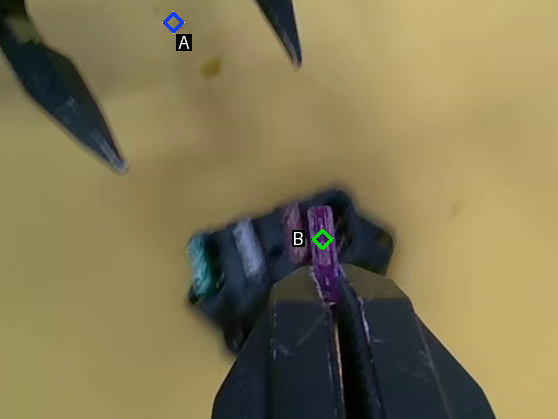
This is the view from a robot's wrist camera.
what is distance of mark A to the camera 25.4 centimetres
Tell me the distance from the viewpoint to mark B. 9.6 centimetres
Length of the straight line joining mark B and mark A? 19.2 centimetres
